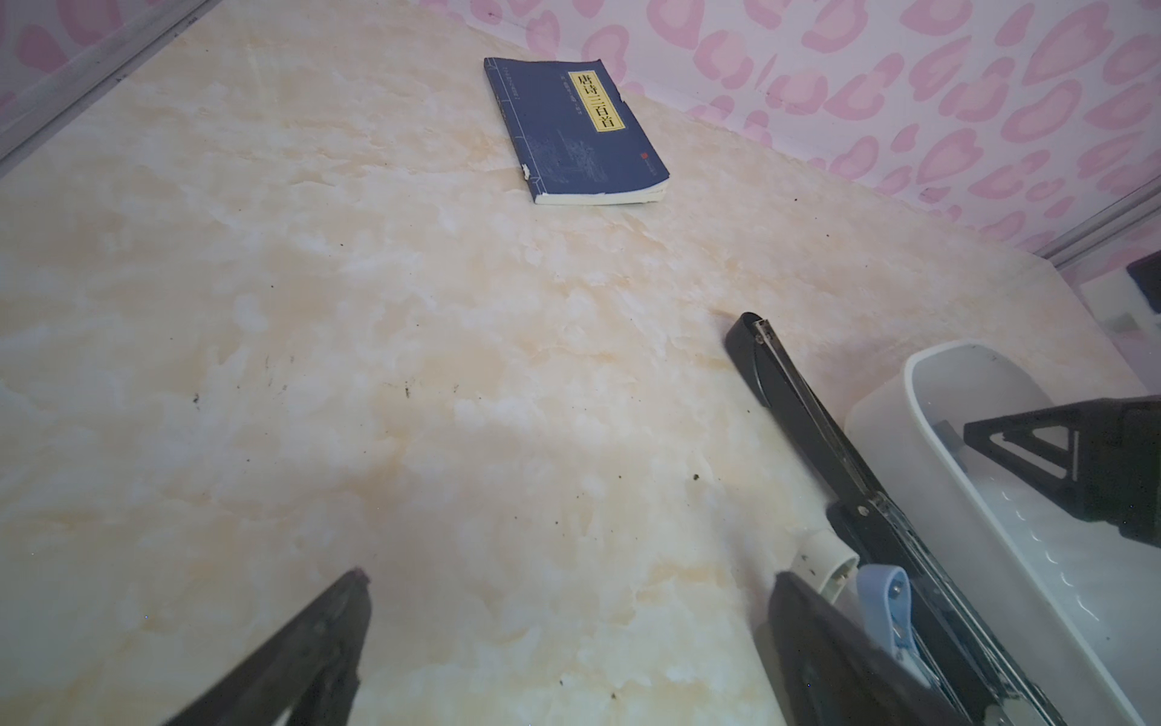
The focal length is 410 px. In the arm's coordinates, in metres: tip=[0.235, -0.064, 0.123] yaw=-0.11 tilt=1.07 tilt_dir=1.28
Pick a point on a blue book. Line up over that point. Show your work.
Blue book: at (586, 155)
Going straight down, the gripper lands at: (482, 621)
Error right in the picture ≈ 0.058 m
Error up in the picture ≈ 0.342 m
Picture right, in the arm's axes = (cos(yaw), sin(yaw)) = (cos(-0.11), sin(-0.11)) = (0.994, -0.110)
Picture up, in the arm's axes = (-sin(yaw), cos(yaw)) = (0.110, 0.994)
Move = error right × picture right + error up × picture up = 0.058 × (0.994, -0.110) + 0.342 × (0.110, 0.994) = (0.095, 0.334) m
Goal = tip + move = (0.235, -0.064) + (0.095, 0.334) = (0.330, 0.270) m
Distance to move = √(0.095² + 0.334²) = 0.347 m
Lined up before moving (within 0.02 m)? 0.347 ≥ 0.02, so no
